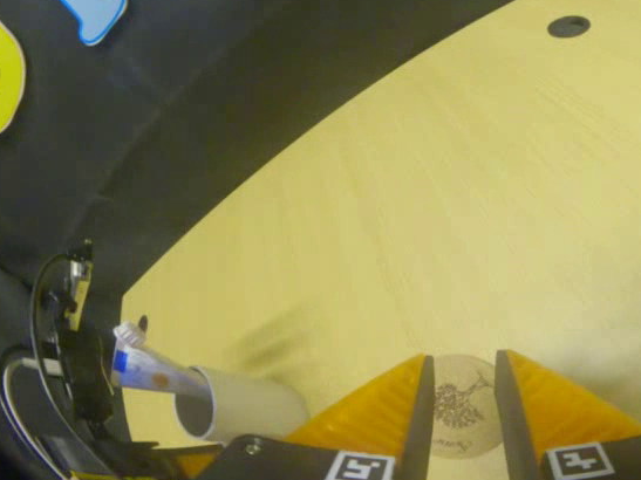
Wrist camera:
### In this image, which is closer: the point at (591, 130) or the point at (203, 95)?
(1) the point at (591, 130)
(2) the point at (203, 95)
1

### Need depth of the point at (297, 224) from the camera.
(1) 4.4 inches
(2) 19.1 inches
(3) 9.2 inches
2

### Estimate depth: the point at (172, 303).
(1) 92.0 inches
(2) 26.4 inches
(3) 49.3 inches
(4) 14.1 inches
2

### Which lies at a shorter distance from the camera: the point at (268, 408) or the point at (577, 303)?
(1) the point at (577, 303)
(2) the point at (268, 408)
1

### How much distance separates the camera from the point at (574, 410)?
(1) 3.3 inches
(2) 1.8 inches
1

### If you measured straight from the point at (591, 130) to the point at (574, 410) with a ruler, what would you get?
(1) 6.3 inches
(2) 10.9 inches
2

